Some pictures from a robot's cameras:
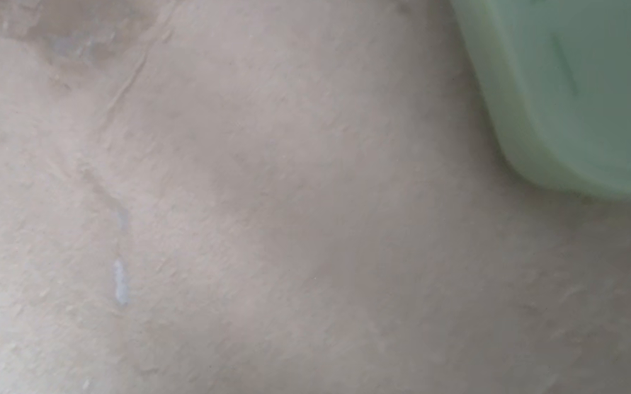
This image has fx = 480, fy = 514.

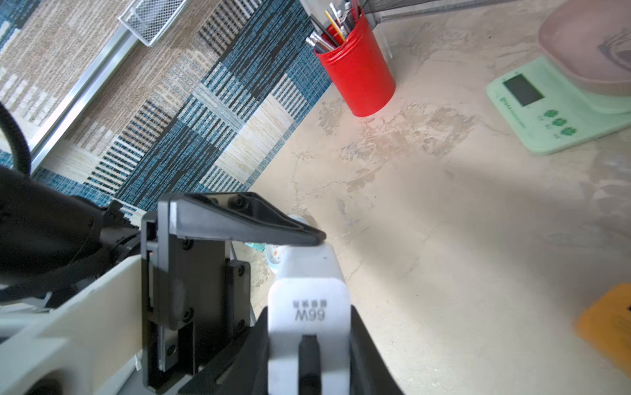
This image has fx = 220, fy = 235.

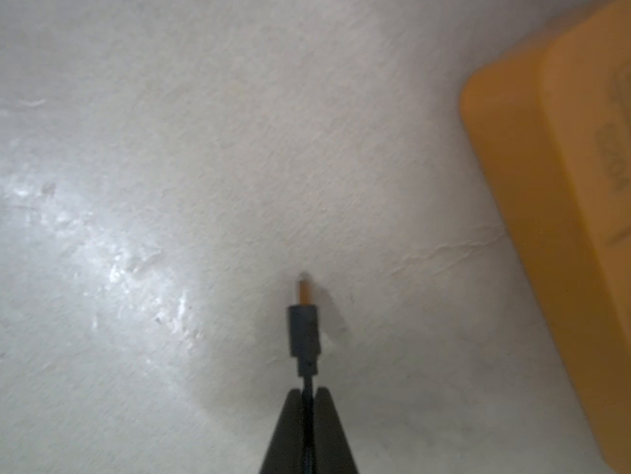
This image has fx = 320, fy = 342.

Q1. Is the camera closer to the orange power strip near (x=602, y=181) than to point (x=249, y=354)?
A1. Yes.

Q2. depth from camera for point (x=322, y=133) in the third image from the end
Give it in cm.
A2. 12.0

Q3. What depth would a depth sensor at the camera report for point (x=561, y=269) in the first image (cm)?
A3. 12.4

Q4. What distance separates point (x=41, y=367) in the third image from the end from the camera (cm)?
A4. 9.3

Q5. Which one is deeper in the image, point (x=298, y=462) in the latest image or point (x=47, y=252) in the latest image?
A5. point (x=47, y=252) in the latest image

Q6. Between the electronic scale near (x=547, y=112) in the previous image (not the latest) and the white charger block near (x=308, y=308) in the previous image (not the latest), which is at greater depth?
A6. electronic scale

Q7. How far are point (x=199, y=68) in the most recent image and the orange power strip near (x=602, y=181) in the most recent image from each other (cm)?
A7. 10.3

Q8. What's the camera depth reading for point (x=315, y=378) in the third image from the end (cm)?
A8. 10.6

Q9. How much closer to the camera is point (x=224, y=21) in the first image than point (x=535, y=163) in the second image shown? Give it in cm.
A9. 14.1

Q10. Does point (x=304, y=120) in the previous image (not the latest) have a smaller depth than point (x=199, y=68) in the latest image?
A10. No.

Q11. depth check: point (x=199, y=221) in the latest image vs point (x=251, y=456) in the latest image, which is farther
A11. point (x=251, y=456) in the latest image

